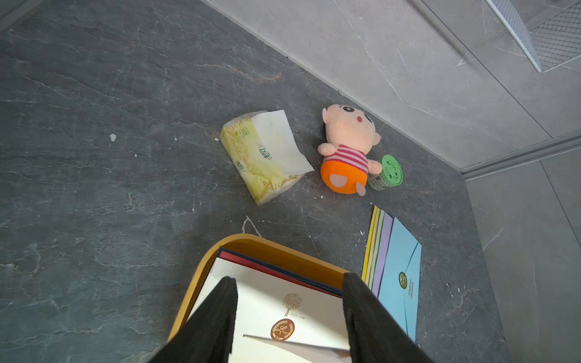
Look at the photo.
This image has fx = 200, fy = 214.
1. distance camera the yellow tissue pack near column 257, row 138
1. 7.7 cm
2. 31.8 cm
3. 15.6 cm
2
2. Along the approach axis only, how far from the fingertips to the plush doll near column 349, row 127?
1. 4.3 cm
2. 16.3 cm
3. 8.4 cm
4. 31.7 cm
4
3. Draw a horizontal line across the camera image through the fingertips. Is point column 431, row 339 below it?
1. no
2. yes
2
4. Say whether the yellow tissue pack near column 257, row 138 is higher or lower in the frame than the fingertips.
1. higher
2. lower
1
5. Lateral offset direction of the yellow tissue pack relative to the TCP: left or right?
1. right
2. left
2
